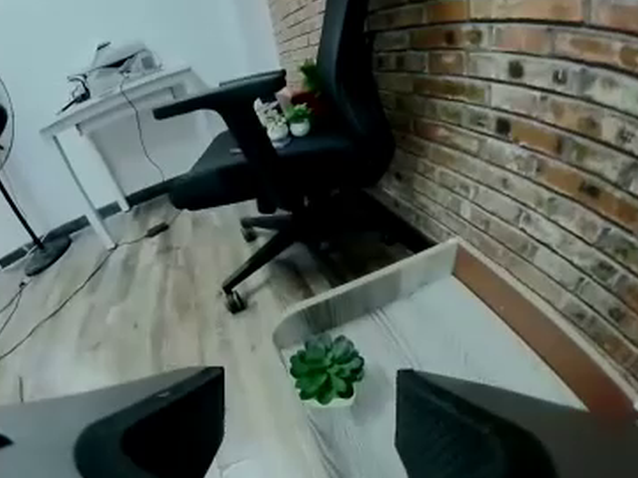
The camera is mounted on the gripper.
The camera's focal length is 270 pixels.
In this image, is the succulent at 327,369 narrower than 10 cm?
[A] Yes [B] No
A
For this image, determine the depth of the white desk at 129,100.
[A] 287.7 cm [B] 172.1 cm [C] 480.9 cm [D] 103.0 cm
D
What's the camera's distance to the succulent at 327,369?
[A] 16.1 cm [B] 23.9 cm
B
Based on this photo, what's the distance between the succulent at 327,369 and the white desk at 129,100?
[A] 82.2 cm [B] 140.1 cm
B
